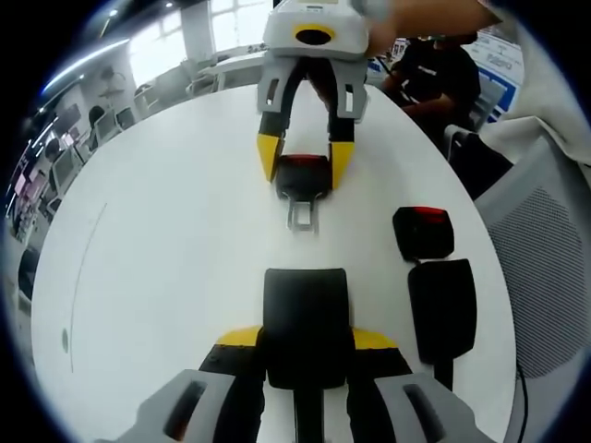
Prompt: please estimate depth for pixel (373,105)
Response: About 12.9 in

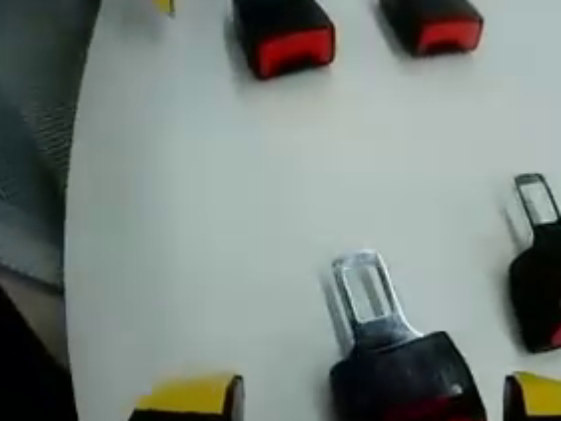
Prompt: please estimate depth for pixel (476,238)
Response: About 7.5 in

